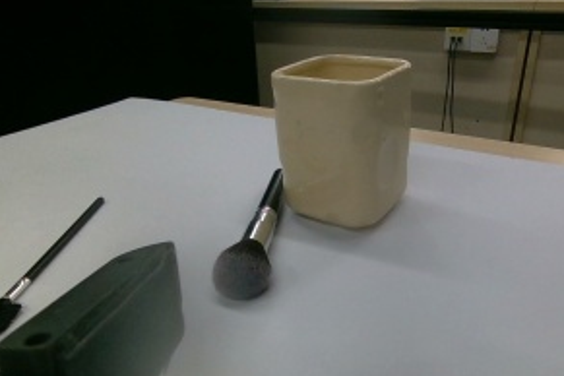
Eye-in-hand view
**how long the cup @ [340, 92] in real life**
~135 mm

